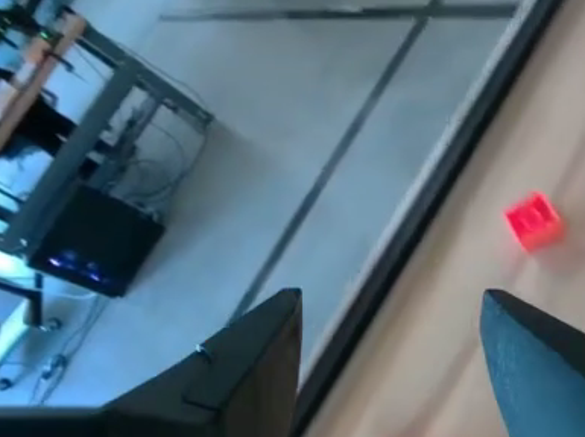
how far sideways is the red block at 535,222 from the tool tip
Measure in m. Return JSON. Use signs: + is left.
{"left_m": -0.118}
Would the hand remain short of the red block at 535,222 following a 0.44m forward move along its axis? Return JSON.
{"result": false}
